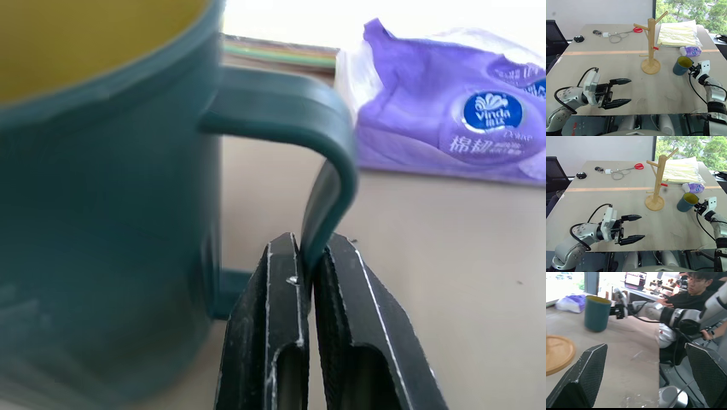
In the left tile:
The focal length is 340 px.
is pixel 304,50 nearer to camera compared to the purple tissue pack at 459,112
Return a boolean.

false

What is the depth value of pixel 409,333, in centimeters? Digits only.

6.1

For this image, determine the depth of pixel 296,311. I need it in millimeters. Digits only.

64

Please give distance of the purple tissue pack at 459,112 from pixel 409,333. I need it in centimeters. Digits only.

13.8

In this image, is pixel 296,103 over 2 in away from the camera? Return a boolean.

true

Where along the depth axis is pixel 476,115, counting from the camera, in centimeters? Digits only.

15.9

